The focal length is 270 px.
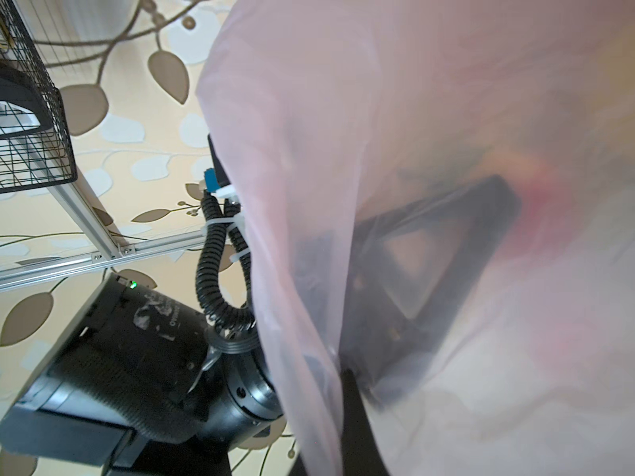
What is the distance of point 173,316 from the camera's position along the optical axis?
157mm

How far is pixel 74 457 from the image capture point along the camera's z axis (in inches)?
5.56

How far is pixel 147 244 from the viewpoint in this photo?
0.764 m

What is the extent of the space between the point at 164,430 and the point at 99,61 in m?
0.453

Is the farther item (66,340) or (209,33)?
(209,33)

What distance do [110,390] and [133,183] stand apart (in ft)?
1.837

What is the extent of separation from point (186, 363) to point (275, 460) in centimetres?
67.0

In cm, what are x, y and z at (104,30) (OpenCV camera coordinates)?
(-27.0, -24.8, 35.5)

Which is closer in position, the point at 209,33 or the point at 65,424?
the point at 65,424

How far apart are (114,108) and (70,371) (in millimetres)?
451

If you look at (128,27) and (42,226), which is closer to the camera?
(128,27)

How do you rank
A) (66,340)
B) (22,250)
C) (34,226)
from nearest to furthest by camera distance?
(66,340)
(34,226)
(22,250)

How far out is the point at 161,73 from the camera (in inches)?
16.54

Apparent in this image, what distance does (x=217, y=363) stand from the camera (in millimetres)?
156

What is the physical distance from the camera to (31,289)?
0.688m

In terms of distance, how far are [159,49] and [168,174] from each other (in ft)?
0.832

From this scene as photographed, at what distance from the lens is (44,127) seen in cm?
29.3

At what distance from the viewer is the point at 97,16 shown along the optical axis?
1.123ft

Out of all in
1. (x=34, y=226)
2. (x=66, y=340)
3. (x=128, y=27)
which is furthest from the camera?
(x=34, y=226)

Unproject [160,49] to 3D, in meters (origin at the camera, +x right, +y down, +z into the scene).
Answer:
(-0.223, -0.252, 0.392)

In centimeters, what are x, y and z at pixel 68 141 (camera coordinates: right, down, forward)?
(-29.5, -10.8, 33.8)

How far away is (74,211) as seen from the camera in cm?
54.8

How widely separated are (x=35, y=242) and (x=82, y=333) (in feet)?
2.324
